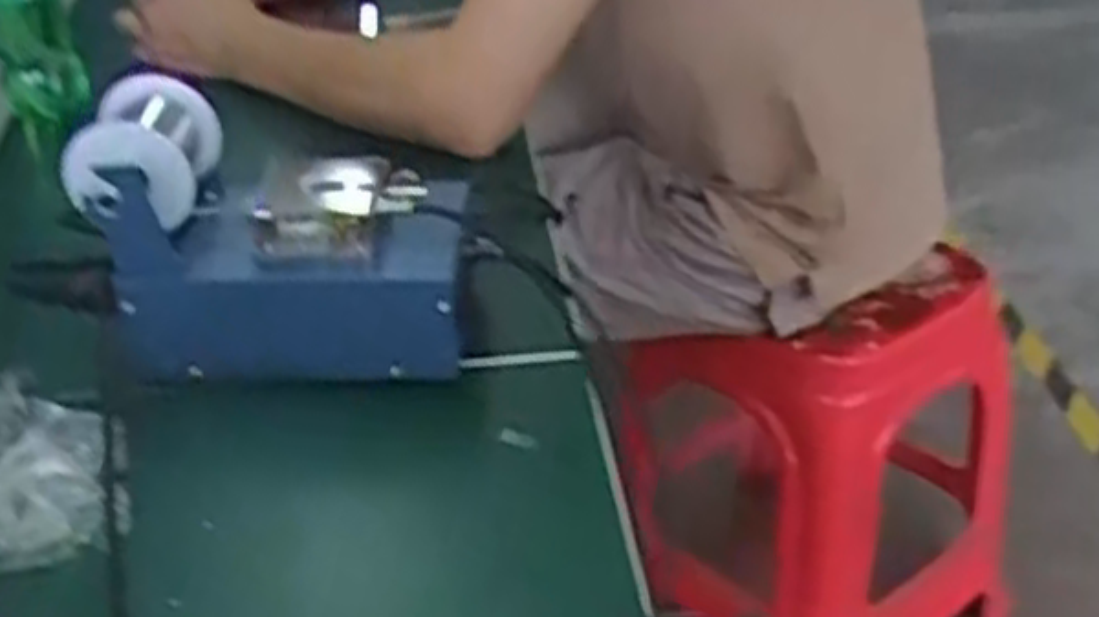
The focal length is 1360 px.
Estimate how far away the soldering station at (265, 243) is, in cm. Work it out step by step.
Edge pixels: (64, 189), (469, 189)
True size ≈ 22.0 cm
Size in the image = 469 - 64 = 405 px
Distance = focal length · true size / size in the image = 1360 · 22.0 / 405 = 73.9 cm
